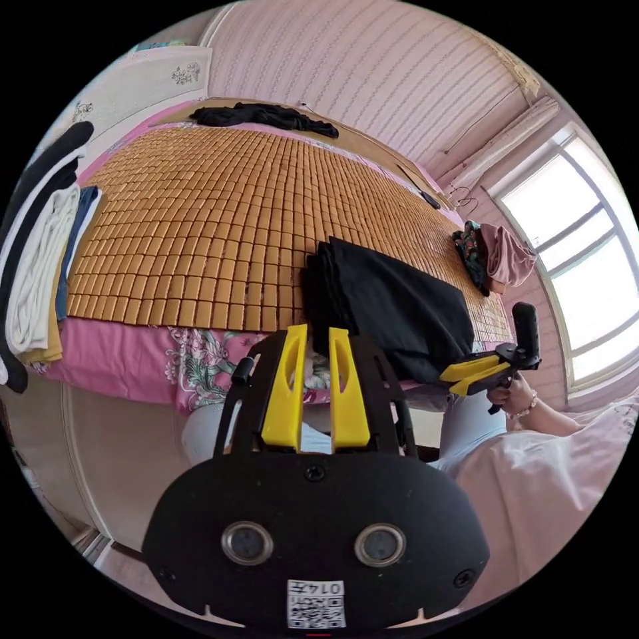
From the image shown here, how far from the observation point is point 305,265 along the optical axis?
34.6cm

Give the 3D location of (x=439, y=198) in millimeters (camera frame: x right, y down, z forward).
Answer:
(977, -1051, 1143)

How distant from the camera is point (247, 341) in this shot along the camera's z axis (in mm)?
266

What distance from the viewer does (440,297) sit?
46.5 cm

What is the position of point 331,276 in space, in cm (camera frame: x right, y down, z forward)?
(1.8, -8.5, 31.7)

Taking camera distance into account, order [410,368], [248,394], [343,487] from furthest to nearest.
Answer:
[410,368]
[248,394]
[343,487]

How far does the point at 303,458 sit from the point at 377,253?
0.42 m

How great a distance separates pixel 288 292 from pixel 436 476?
0.30 m

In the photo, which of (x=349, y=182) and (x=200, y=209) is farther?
(x=349, y=182)

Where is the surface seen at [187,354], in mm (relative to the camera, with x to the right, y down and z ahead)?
(-188, 40, 224)

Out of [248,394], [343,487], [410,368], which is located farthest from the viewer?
[410,368]

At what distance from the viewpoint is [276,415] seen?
0.224 ft

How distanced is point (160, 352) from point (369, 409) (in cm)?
28.7

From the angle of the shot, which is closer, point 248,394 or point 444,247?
point 248,394

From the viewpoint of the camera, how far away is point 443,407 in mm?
583

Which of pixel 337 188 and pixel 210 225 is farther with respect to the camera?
pixel 337 188

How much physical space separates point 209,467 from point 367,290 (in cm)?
35.0

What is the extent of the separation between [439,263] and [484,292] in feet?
1.34

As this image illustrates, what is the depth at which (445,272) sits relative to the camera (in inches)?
24.37

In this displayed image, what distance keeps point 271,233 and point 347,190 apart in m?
0.39

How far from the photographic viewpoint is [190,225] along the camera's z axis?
0.900 ft

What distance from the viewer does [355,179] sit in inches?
23.65

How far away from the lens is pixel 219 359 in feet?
0.80
